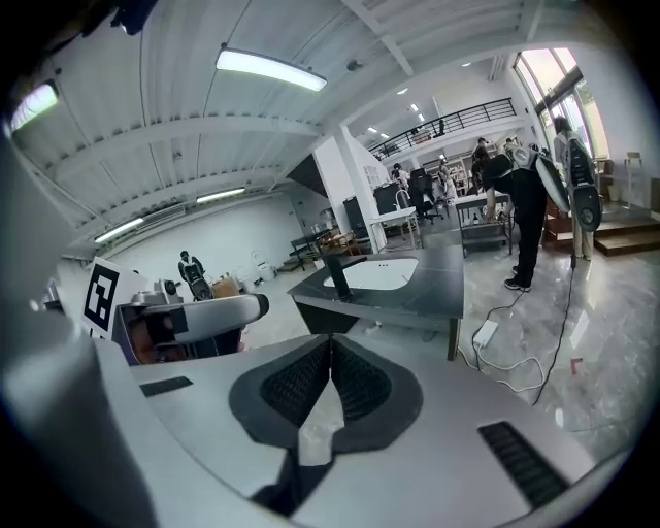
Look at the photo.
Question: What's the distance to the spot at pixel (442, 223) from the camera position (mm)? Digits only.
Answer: 2479

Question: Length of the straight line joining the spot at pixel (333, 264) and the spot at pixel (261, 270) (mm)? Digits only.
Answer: 4371

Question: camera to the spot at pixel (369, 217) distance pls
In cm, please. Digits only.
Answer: 271.0

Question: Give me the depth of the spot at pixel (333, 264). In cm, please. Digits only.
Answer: 55.9

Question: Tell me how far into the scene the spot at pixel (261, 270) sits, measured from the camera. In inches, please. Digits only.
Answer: 172.7

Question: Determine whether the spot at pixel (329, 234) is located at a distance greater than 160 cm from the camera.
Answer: Yes.

